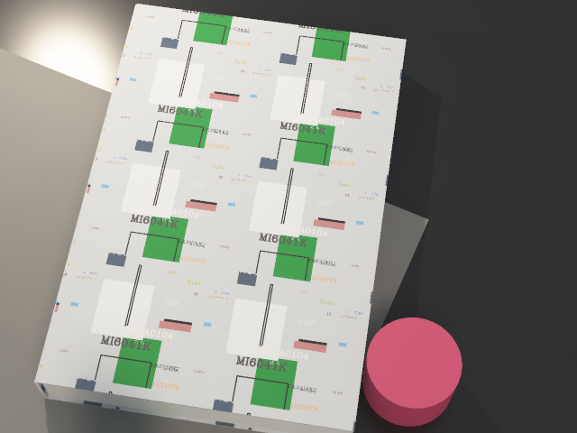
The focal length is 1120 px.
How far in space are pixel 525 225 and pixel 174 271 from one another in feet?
0.685

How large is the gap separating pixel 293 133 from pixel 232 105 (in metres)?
0.041

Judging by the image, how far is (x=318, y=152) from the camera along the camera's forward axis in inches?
25.47

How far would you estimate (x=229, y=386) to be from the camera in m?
0.584

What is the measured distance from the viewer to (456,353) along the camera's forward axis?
590 millimetres

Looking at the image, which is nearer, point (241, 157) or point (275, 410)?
point (275, 410)

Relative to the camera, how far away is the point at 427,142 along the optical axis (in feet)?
2.248

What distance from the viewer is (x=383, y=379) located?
58.3 centimetres

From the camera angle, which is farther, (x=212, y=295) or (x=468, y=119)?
(x=468, y=119)

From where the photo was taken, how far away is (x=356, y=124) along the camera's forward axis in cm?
65.6

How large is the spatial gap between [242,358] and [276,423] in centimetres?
3.9

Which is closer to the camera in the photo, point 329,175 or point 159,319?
point 159,319

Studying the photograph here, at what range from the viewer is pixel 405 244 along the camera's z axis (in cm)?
65.3

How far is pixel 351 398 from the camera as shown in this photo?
582mm

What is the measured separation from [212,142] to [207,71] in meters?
0.049

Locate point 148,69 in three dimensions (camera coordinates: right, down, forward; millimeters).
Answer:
(-84, -88, 671)

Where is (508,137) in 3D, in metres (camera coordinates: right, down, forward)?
(0.135, -0.048, 0.687)

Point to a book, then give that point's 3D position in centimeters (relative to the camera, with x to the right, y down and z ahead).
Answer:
[230,225], at (-3.2, 0.5, 62.5)
